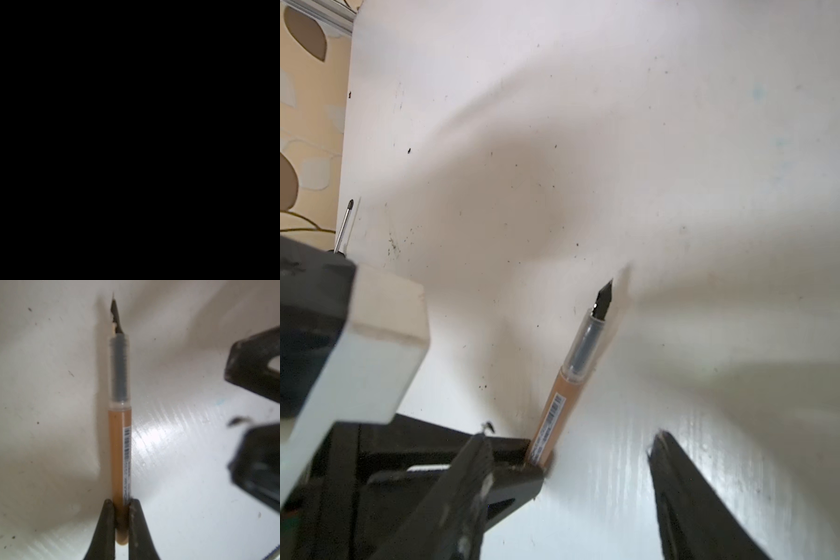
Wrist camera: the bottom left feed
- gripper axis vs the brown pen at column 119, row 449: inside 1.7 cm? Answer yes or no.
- No
